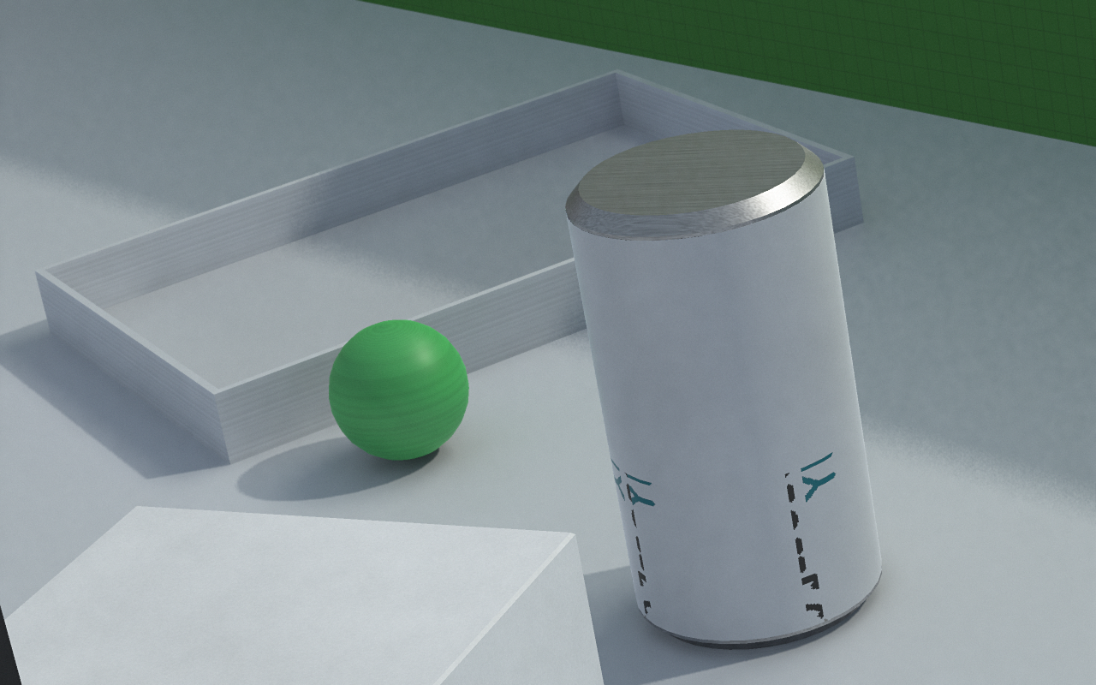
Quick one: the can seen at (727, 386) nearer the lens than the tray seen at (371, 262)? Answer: yes
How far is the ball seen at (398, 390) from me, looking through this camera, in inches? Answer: approx. 36.5 inches
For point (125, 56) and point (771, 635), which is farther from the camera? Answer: point (125, 56)
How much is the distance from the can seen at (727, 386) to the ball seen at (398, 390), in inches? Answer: approx. 7.0 inches
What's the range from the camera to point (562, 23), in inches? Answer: approx. 58.0 inches
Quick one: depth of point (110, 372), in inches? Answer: approx. 41.5 inches
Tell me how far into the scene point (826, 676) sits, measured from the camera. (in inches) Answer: approx. 30.9 inches
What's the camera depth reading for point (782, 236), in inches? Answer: approx. 30.1 inches
